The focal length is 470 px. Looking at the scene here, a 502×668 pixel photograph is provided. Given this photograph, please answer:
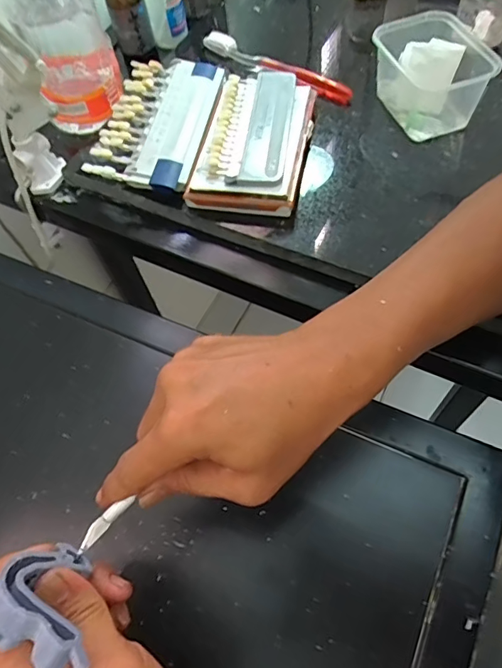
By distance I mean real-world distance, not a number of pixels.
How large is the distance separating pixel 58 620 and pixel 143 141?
38.8 centimetres

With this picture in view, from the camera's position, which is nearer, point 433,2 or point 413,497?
point 413,497

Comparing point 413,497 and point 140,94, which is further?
point 140,94

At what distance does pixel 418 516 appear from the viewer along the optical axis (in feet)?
1.166

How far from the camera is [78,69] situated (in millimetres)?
462

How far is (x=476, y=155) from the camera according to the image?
433 mm

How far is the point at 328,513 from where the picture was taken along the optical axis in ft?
1.183

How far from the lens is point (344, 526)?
355 millimetres

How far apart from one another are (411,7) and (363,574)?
619mm

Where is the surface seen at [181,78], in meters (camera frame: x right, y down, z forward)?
(-0.072, -0.265, 0.490)

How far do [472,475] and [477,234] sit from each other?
187 millimetres

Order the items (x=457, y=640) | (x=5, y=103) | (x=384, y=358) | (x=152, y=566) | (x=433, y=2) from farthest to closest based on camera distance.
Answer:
(x=433, y=2)
(x=5, y=103)
(x=152, y=566)
(x=457, y=640)
(x=384, y=358)

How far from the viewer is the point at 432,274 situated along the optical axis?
10.82 inches

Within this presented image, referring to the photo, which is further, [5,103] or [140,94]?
[140,94]

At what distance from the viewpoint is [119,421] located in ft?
1.329

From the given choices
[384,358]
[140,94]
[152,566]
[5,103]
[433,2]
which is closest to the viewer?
[384,358]

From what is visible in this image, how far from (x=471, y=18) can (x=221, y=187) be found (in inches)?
12.72

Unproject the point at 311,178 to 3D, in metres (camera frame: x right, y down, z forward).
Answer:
(0.090, -0.232, 0.703)

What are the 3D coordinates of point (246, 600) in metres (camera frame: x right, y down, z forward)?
(-0.003, 0.188, 0.334)

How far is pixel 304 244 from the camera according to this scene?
0.391 m

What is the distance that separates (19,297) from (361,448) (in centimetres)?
36.1

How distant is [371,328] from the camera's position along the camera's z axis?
26.6cm
